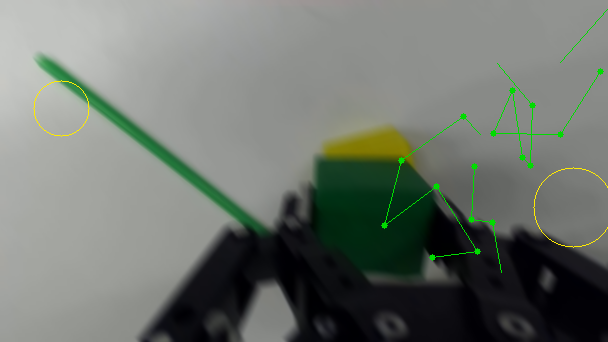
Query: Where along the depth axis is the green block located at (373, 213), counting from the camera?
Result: It's about 5.8 inches away.
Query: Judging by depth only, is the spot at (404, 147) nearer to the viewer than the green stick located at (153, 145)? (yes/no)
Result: Yes
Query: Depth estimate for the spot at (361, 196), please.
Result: 5.7 inches, roughly.
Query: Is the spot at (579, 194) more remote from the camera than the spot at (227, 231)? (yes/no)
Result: Yes
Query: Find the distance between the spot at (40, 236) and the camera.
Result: Maybe 11.1 inches.
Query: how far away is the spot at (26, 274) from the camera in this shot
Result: Roughly 11.6 inches from the viewpoint.
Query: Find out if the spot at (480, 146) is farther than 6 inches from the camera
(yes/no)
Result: Yes
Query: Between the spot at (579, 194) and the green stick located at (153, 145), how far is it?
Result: Close to 11.8 inches.
